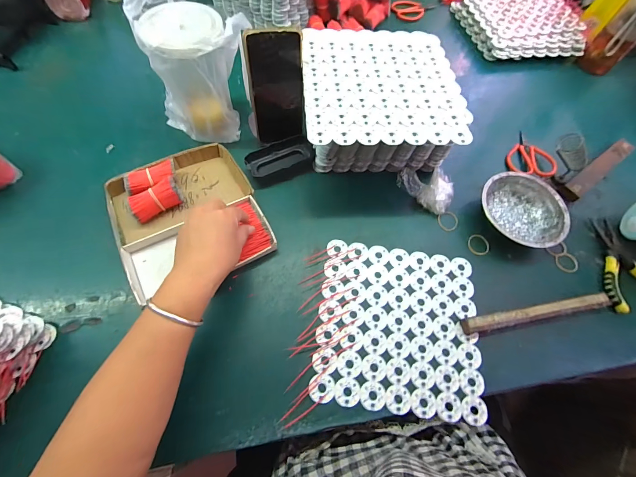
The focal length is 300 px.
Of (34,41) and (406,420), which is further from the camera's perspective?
(34,41)

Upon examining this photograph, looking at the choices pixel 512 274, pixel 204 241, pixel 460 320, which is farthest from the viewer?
pixel 512 274

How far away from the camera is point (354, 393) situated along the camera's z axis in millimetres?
353

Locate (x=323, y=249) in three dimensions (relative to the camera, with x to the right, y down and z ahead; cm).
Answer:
(0.8, 1.6, 43.6)

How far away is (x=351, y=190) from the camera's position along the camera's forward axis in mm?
492

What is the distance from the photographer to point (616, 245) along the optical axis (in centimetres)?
44.9

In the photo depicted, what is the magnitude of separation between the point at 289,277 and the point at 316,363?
0.382 ft

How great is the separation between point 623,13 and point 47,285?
1.08 m

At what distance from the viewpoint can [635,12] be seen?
54.8 centimetres

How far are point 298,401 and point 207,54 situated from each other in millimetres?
452

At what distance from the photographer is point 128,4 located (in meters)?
0.37

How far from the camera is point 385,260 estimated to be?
43.4 centimetres

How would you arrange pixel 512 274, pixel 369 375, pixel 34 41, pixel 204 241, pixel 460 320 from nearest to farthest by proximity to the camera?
pixel 204 241
pixel 369 375
pixel 460 320
pixel 512 274
pixel 34 41

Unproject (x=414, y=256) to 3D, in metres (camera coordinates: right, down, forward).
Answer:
(0.142, 0.027, 0.440)

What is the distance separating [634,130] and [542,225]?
0.38 metres

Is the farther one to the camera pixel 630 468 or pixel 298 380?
pixel 630 468

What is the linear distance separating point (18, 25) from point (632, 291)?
115.8cm

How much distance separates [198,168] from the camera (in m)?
0.48

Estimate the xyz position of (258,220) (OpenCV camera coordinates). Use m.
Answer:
(-0.087, -0.027, 0.435)

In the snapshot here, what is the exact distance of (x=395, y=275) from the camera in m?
0.42

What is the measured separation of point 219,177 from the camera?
473 millimetres

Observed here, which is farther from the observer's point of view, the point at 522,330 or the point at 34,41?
the point at 34,41

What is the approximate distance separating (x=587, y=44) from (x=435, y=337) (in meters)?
0.76
